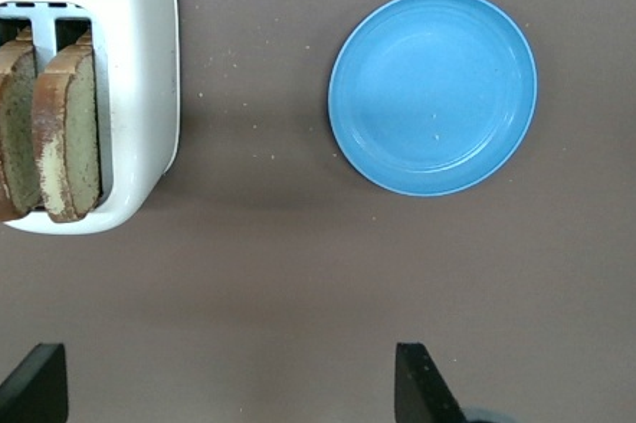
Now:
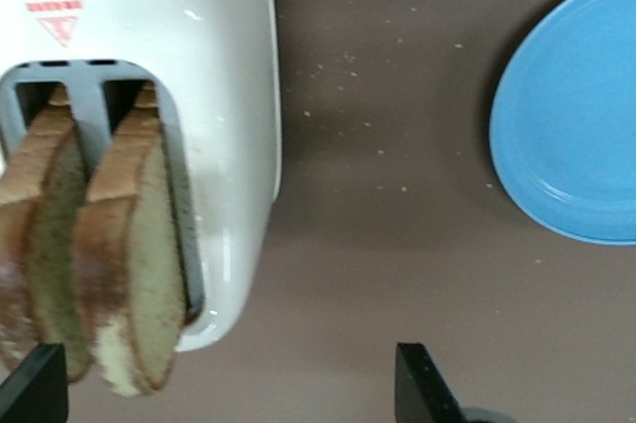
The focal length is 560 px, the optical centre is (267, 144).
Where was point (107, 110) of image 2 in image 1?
[56, 41]
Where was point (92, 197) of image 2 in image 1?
[46, 72]
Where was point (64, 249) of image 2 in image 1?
[20, 120]
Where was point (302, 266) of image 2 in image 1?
[195, 224]
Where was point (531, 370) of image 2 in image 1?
[376, 317]
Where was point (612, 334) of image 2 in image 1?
[433, 281]
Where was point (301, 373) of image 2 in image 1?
[193, 326]
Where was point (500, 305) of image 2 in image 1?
[348, 257]
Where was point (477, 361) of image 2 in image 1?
[334, 310]
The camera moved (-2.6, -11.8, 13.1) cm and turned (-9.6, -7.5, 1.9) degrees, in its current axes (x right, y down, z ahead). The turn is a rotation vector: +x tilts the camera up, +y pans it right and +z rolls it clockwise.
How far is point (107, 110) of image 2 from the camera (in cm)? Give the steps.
Match in image 1: (56, 41)
Lens distortion: small
Without the rotation = (56, 41) rotated by (9.6, 7.5, -1.9) degrees = (124, -48)
Disparity in y = -48 − 110 = -158 px
Pixels from centre = -48 − 144 = -192 px
Depth = (focal length × move down − pixels from centre × move ahead) / disparity = (560 × (-11.8) − (-192) × 13.1) / (-158) = (-6608 − (-2515.2)) / (-158) = -4092.8 / (-158) = 25.9 cm
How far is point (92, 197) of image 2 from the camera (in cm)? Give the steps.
Match in image 1: (46, 72)
Lens distortion: small
Without the rotation = (46, 72) rotated by (9.6, 7.5, -1.9) degrees = (117, -15)
Disparity in y = -15 − 197 = -212 px
Pixels from centre = -15 − 144 = -159 px
Depth = (focal length × move down − pixels from centre × move ahead) / disparity = (560 × (-11.8) − (-159) × 13.1) / (-212) = (-6608 − (-2082.9)) / (-212) = -4525.1 / (-212) = 21.3 cm
